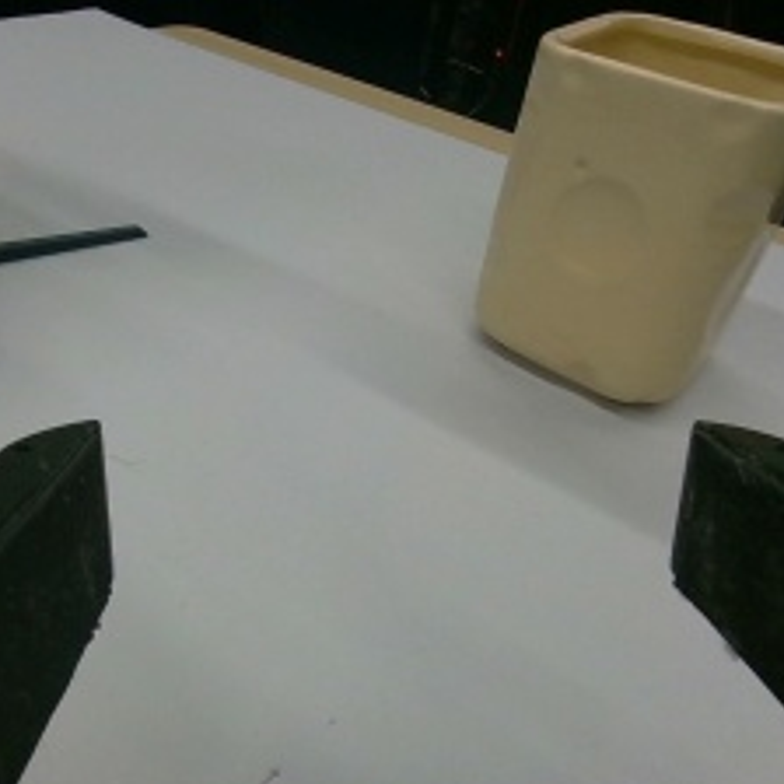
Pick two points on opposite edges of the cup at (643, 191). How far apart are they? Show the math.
Actual size ≈ 8.4 cm
Edges: (516, 128), (760, 250)
Apparent size = √((760 − 516)² + (250 − 128)²) = 273 px
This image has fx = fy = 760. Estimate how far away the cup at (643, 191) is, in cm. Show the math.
Distance from the camera = focal length × actual size / apparent size = 760 × 8.4 / 273 = 23.4 cm
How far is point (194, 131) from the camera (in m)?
0.436
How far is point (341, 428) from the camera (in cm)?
25.0
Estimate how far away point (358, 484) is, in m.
0.231
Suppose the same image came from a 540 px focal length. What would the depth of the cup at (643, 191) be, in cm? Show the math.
Distance from the camera = focal length × actual size / apparent size = 540 × 8.4 / 273 = 16.6 cm
